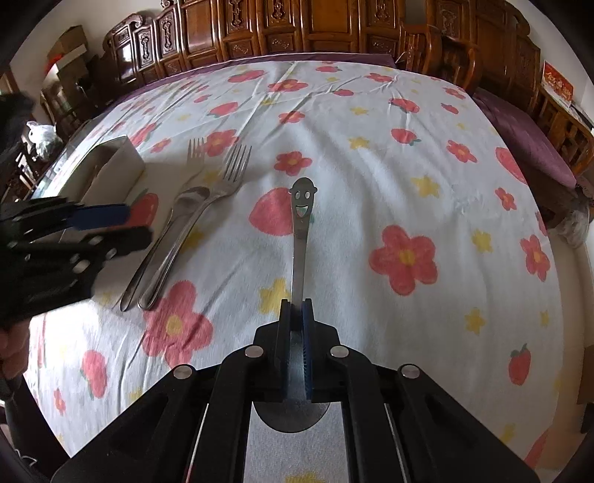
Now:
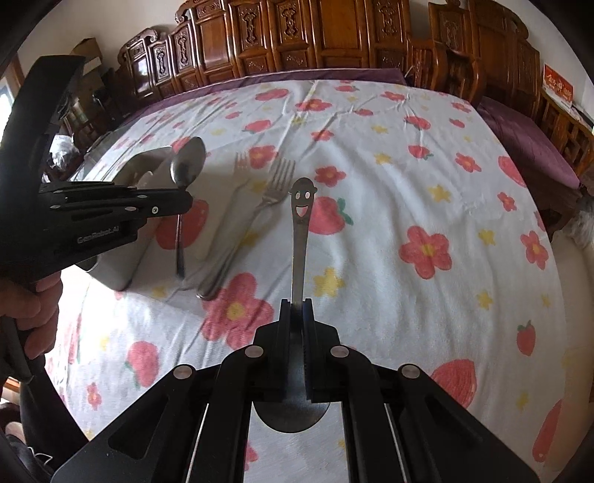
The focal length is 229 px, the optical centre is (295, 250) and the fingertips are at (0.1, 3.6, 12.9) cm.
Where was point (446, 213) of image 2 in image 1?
[433, 211]
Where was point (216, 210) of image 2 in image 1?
[164, 205]
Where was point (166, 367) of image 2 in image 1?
[112, 380]
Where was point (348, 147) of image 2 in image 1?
[320, 130]
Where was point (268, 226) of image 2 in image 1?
[214, 225]
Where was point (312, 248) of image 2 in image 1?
[262, 252]
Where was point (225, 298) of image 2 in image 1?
[165, 309]
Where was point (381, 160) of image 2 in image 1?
[356, 144]
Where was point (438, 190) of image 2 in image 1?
[425, 181]
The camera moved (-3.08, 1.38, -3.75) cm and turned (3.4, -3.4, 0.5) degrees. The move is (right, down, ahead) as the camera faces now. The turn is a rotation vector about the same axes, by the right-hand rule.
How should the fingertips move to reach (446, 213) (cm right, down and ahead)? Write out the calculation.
Same point in image 1: (433, 211)
Lens distortion: too large to triangulate
Depth ≈ 20.5 cm
Right of the camera ≈ 16.1 cm
Down from the camera ≈ -4.0 cm
Offset = (right, down, depth) − fingertips = (16.1, -4.0, 20.5) − (0.1, 3.6, 12.9) = (16.0, -7.6, 7.6) cm
Between the fingers? no
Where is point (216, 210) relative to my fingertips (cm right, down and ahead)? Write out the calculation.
Same point in image 1: (164, 205)
Lens distortion: too large to triangulate
Depth ≈ 25.5 cm
Right of the camera ≈ -9.3 cm
Down from the camera ≈ -4.7 cm
Offset = (right, down, depth) − fingertips = (-9.3, -4.7, 25.5) − (0.1, 3.6, 12.9) = (-9.4, -8.3, 12.6) cm
Between the fingers? no
